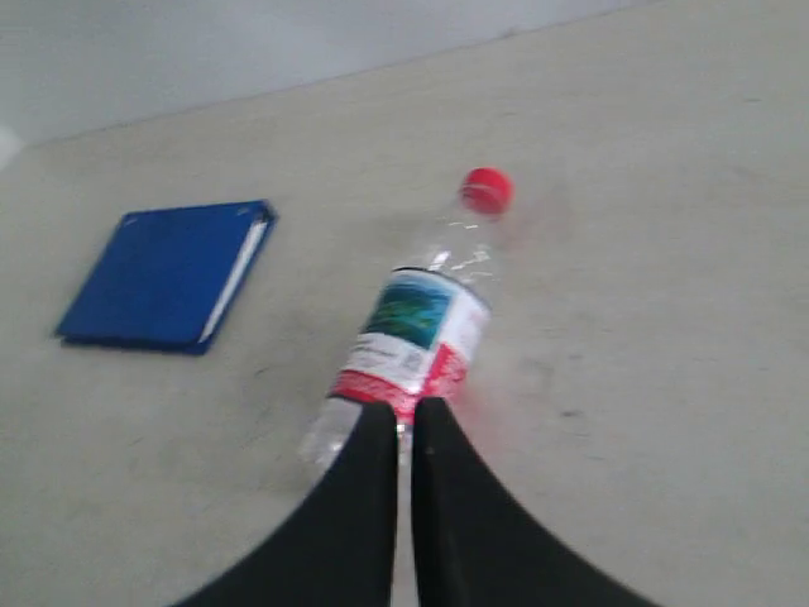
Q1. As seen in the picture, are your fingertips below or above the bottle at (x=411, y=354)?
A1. In the picture, the fingertips are below the bottle at (x=411, y=354).

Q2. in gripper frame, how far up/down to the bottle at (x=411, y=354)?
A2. The up/down move of the end effector in its own frame that lines it up with the bottle at (x=411, y=354) is 8.0 centimeters down.

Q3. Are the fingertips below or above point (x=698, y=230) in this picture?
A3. The fingertips appear below point (x=698, y=230) in the picture.

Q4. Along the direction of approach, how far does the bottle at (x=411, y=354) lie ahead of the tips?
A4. For the fingertips to be even with the bottle at (x=411, y=354), the arm must advance 19.1 centimeters.

